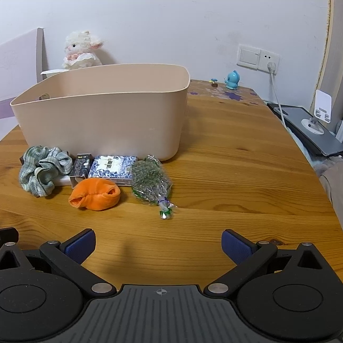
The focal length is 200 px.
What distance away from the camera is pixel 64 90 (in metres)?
0.388

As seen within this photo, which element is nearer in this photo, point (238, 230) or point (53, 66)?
point (238, 230)

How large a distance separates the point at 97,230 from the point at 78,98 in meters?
0.166

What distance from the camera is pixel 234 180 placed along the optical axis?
11.37 inches

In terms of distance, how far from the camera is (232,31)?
0.569 meters

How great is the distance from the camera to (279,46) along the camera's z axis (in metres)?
0.573

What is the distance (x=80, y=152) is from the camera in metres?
0.284

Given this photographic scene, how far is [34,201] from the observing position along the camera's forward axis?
9.28 inches

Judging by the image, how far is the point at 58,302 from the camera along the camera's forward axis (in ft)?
0.136

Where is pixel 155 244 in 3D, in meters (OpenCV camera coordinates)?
(-0.017, 0.080, 0.204)

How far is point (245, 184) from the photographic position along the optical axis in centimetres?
28.3

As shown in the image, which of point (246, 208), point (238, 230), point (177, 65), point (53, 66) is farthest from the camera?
point (53, 66)

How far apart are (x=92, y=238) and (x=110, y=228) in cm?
10.5

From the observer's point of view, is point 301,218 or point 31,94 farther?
point 31,94

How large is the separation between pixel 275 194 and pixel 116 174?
0.235m

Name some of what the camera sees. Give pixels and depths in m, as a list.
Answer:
- limp orange cloth (95, 196): 0.227 m

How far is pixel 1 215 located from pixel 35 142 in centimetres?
13.5

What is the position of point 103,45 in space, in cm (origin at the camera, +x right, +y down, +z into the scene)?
(-25.6, -49.9, 62.5)
